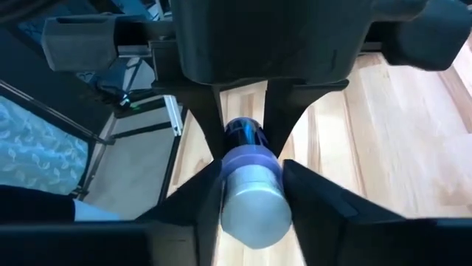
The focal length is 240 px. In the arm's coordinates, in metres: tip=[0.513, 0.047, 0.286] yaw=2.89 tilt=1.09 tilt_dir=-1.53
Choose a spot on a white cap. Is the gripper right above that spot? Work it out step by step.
White cap: at (251, 203)
Where the gripper would land: (258, 171)
Error right in the image: about 0.001 m
Error up in the image: about -0.018 m
Image right, in the arm's axes = (cos(yaw), sin(yaw)) = (cos(2.89), sin(2.89)) = (-0.969, 0.249)
Image up, in the arm's axes = (-sin(yaw), cos(yaw)) = (-0.249, -0.969)
Move = error right * image right + error up * image up = 0.001 * (-0.969, 0.249) + (-0.018) * (-0.249, -0.969) = (0.004, 0.018) m
Target = tip + move = (0.513, 0.047) + (0.004, 0.018) = (0.517, 0.065) m
Distance to move = sqrt(0.004^2 + 0.018^2) = 0.018 m
Lined up (within 0.02 m)? 0.018 < 0.02, so yes
